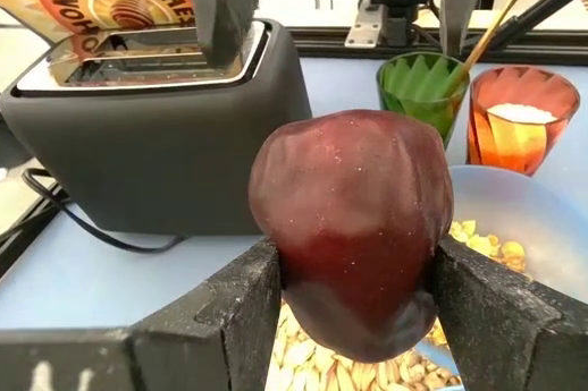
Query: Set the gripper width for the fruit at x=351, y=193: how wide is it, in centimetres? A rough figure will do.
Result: 5 centimeters
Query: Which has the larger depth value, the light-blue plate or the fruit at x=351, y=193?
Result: the light-blue plate
